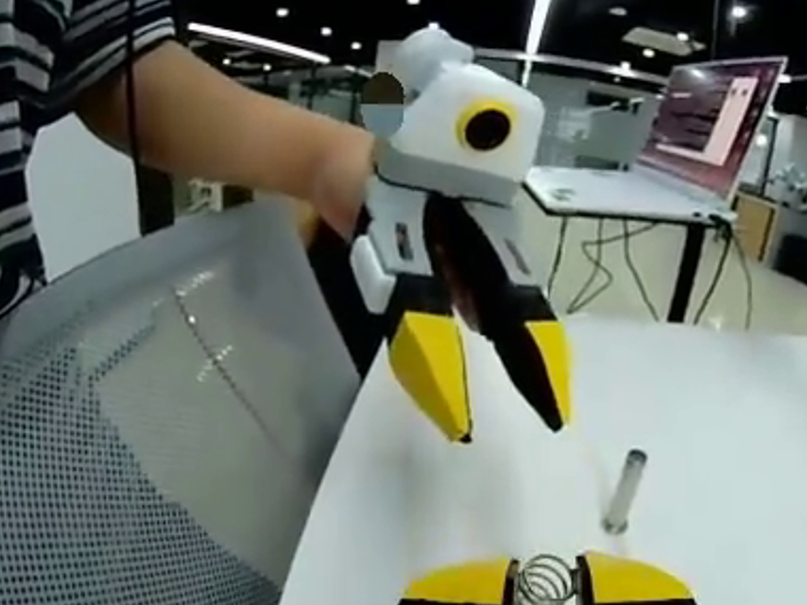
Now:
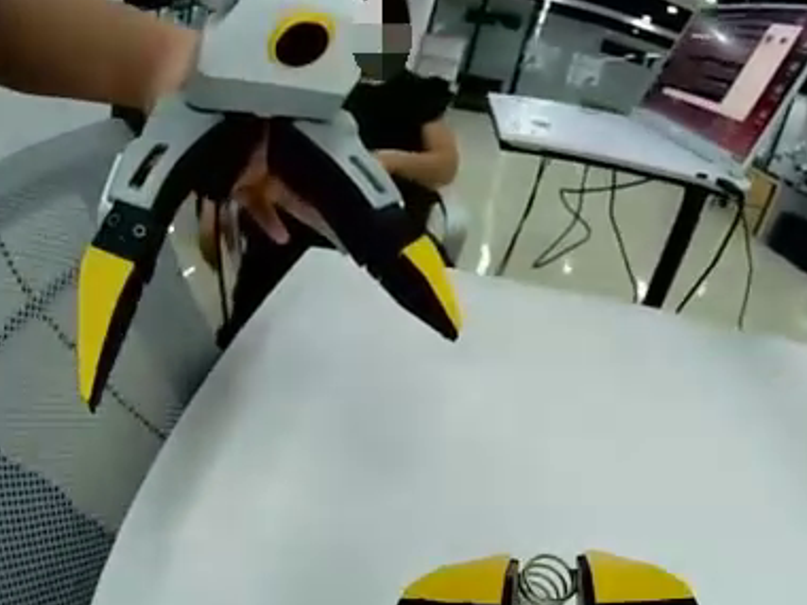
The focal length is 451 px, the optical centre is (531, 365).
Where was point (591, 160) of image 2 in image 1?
[609, 215]
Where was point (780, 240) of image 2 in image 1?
[785, 262]
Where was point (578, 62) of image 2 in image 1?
[566, 117]
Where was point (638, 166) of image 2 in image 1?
[648, 215]
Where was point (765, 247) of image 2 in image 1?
[770, 270]
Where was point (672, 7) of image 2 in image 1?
[648, 50]
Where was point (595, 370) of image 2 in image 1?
[640, 367]
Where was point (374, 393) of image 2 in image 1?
[491, 392]
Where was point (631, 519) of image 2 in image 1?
[683, 449]
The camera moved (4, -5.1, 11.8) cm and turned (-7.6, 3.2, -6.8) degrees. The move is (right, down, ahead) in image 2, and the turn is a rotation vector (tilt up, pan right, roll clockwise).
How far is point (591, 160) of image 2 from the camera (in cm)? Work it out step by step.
Same point in image 1: (609, 215)
Lens distortion: too large to triangulate
Estimated depth ≈ 37.8 cm
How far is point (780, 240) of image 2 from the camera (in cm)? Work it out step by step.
Same point in image 1: (785, 262)
Lens distortion: too large to triangulate
Estimated depth ≈ 408.0 cm
